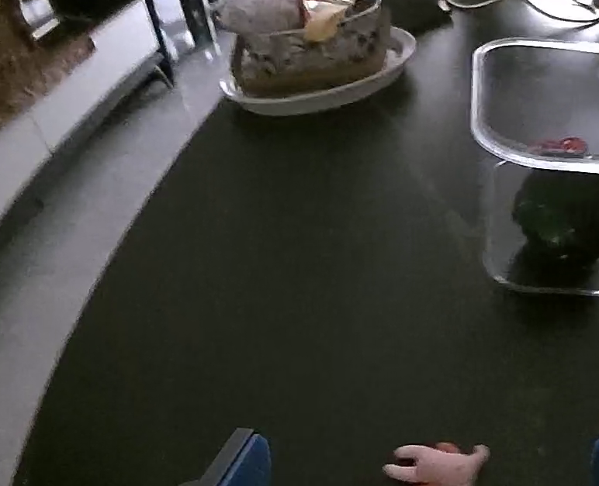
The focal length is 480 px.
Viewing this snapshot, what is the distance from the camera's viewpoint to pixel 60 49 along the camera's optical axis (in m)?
1.287

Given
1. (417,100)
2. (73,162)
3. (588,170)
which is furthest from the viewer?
(73,162)

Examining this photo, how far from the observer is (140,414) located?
0.839 feet

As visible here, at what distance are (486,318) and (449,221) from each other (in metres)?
0.082

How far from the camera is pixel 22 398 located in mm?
876

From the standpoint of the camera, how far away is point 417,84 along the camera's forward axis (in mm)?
450

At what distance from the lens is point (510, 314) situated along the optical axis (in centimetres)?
23.7

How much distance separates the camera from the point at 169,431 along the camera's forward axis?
0.243 meters

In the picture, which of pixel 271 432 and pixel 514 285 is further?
pixel 514 285

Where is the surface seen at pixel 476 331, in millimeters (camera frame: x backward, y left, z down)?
(-235, -92, 46)

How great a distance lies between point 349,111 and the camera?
439 mm

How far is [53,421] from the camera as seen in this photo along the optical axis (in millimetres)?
270

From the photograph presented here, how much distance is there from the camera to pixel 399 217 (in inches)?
12.34

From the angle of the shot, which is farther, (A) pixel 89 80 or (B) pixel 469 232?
(A) pixel 89 80

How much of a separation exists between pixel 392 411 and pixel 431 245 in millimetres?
114

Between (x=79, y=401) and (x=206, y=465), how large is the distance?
11.0 cm

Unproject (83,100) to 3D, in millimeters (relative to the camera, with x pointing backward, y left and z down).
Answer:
(-1344, 692, -448)

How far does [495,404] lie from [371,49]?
37.4 centimetres

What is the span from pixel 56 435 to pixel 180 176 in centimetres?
24.6

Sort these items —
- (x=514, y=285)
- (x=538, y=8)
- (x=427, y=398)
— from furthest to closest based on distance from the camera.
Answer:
(x=538, y=8)
(x=514, y=285)
(x=427, y=398)

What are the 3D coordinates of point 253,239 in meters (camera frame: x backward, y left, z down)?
(-0.334, 0.032, -0.003)

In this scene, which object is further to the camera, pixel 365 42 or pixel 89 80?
pixel 89 80

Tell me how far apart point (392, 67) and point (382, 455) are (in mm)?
365
